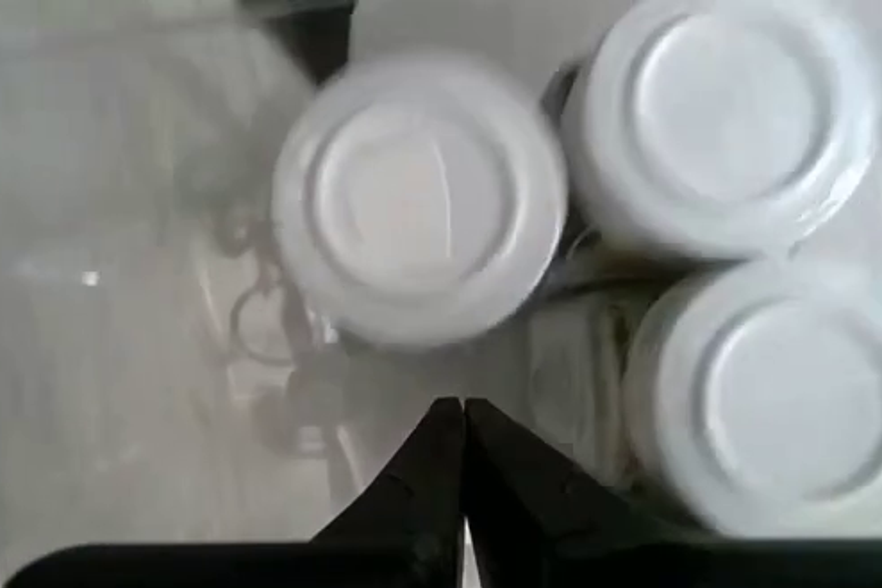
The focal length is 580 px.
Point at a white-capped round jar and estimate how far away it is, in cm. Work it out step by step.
Pixel: (725, 104)
Opposite edges: (563, 129), (875, 129)
Size in pixels = 875 - 563 = 312 px
Actual size ~ 4.7 cm
Distance = focal length * actual size / size in pixels = 580 * 4.7 / 312 = 8.7 cm
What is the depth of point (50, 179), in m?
0.202
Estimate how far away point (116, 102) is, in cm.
20.2
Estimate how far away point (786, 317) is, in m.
0.084
